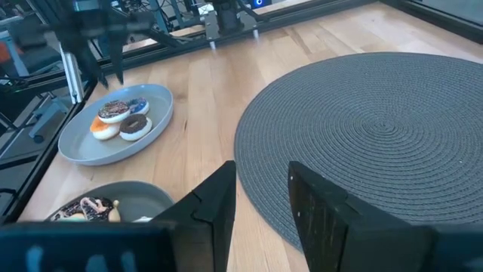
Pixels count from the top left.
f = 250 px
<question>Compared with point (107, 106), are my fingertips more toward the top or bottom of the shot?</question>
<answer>Bottom.</answer>
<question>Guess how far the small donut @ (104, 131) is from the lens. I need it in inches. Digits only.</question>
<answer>15.2</answer>
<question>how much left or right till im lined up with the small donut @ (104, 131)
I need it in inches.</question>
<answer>left 8.9</answer>
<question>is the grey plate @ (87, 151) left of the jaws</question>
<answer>Yes.</answer>
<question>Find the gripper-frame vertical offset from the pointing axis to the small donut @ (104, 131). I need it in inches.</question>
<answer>down 2.9</answer>
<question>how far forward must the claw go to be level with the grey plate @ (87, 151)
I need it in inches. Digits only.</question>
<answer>10.0</answer>
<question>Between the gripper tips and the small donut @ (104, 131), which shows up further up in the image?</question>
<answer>The small donut @ (104, 131).</answer>
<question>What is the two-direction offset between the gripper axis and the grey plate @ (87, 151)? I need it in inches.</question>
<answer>left 9.9, down 4.0</answer>
